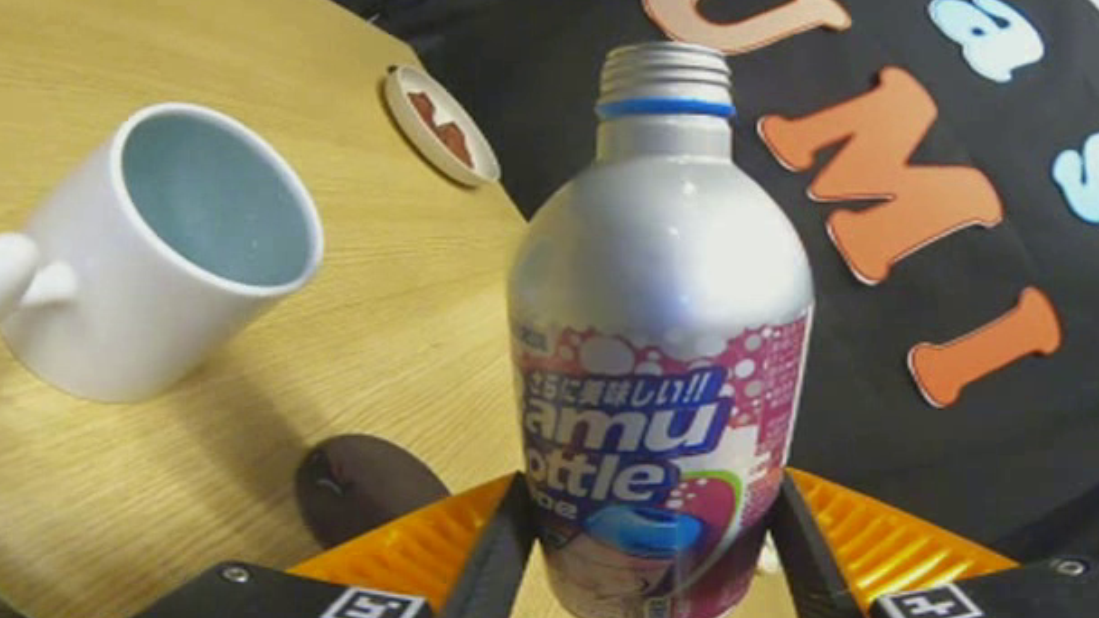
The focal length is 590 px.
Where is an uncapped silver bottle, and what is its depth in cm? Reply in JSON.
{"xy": [660, 360], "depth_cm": 10.3}
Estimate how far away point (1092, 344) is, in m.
0.79
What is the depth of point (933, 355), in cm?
82.7
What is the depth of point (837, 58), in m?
0.84
